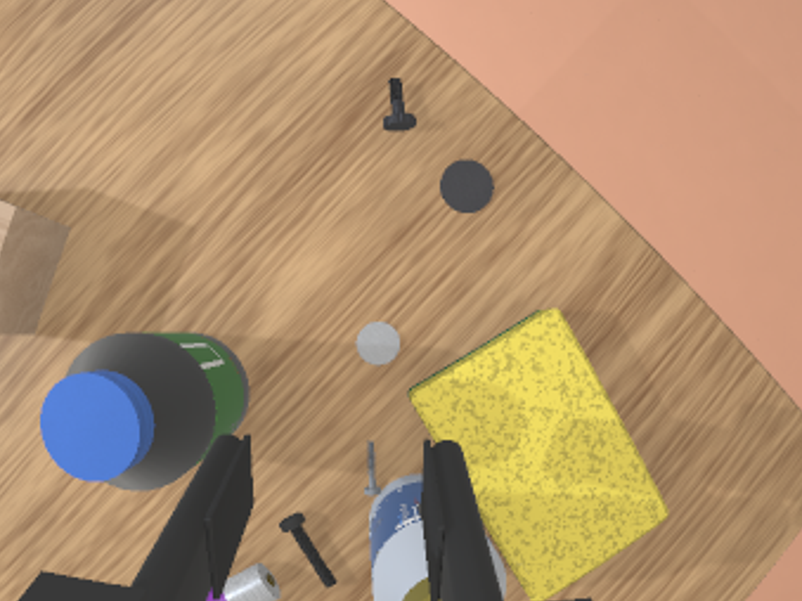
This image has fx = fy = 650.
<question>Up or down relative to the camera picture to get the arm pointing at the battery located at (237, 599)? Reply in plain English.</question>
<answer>Aiming the end effector at the battery located at (237, 599) requires, in the camera image, a move down.</answer>
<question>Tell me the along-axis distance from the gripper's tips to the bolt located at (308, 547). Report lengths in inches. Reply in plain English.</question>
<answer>In the pointing direction, the distance still to close between the jaws and the bolt located at (308, 547) is 3.2 inches.</answer>
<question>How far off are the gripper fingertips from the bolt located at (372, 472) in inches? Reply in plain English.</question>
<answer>Distance from the claw tips to the bolt located at (372, 472) is estimated at 4.1 inches.</answer>
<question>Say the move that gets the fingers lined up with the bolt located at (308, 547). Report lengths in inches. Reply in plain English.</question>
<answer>The gripper is lined up with the bolt located at (308, 547) once it moves 0.7 inches to the left and 3.1 inches down.</answer>
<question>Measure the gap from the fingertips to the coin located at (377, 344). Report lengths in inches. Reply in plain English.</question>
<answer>Distance from the fingertips to the coin located at (377, 344): 4.4 inches.</answer>
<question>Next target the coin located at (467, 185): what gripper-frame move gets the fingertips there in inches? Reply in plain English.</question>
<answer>The hand-frame displacement from the fingertips to the coin located at (467, 185) is 1.9 inches to the right, 2.8 inches up and 5.1 inches forward.</answer>
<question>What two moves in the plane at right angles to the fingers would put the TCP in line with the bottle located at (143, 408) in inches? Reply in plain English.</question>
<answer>For a straight-on approach to the bottle located at (143, 408), shift the end effector 2.1 inches to the left and 0.6 inches up.</answer>
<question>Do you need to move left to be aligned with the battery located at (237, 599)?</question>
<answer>Yep.</answer>
